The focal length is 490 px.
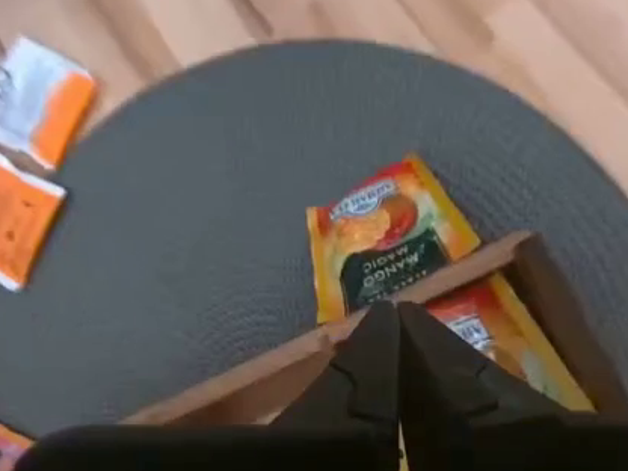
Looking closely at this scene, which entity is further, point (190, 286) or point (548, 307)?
point (190, 286)

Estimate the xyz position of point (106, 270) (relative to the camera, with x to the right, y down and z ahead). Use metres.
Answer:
(-0.113, 0.019, 0.276)

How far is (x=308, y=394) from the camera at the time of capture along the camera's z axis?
6.5 cm

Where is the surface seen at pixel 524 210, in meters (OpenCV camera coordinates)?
(0.093, -0.011, 0.210)

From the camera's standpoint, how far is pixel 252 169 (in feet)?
0.841

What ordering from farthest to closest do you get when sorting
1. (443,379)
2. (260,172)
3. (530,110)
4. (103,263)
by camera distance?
(103,263) → (260,172) → (530,110) → (443,379)

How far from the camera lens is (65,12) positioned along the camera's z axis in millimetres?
317

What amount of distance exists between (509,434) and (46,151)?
1.033 feet

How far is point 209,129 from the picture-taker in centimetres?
26.9

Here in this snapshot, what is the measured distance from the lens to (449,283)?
169 millimetres

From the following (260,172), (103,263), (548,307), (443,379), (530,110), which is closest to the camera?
(443,379)

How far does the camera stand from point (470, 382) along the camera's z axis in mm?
67

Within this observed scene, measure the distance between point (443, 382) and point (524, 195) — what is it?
0.545 ft

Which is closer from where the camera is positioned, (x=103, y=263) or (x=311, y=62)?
(x=311, y=62)

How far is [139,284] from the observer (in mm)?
268

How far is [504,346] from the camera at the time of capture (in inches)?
6.26

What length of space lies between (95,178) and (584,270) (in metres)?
0.259

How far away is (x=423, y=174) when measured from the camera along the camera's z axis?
214 mm

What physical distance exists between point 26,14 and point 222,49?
0.488 ft

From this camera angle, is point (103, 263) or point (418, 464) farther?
point (103, 263)

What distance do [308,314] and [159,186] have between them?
11.1 cm

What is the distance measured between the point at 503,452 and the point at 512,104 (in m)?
0.202

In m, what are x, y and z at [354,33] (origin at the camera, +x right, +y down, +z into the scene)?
(0.021, -0.104, 0.252)
